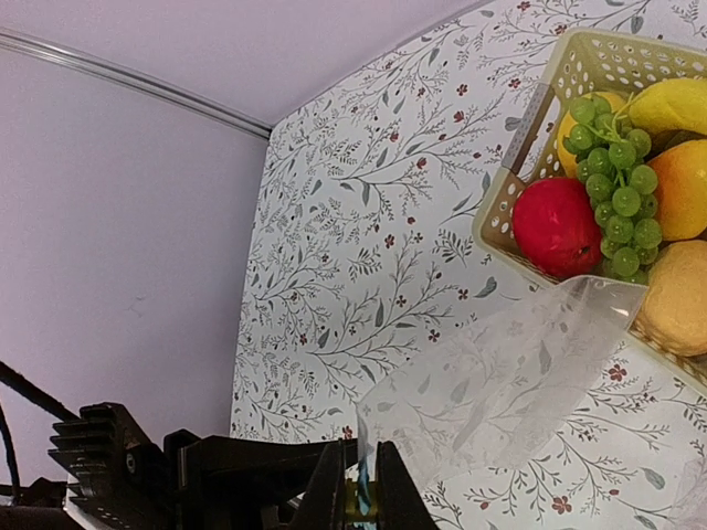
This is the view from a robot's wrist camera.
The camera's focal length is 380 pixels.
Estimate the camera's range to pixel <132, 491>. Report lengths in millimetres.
93 mm
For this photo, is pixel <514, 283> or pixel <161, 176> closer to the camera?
pixel <514, 283>
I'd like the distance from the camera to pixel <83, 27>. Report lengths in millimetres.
482 mm
